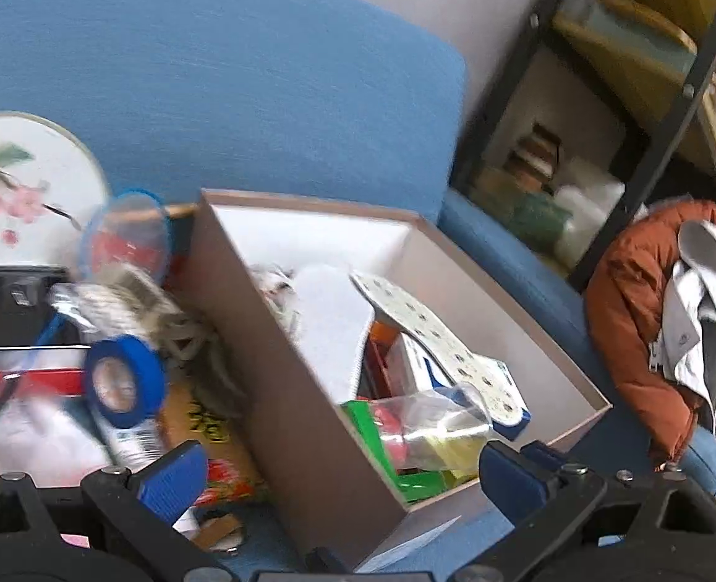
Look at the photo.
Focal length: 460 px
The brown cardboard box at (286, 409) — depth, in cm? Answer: 25.7 cm
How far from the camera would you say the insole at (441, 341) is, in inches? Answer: 16.1 in
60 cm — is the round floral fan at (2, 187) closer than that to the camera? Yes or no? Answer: yes
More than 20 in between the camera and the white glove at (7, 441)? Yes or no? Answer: no
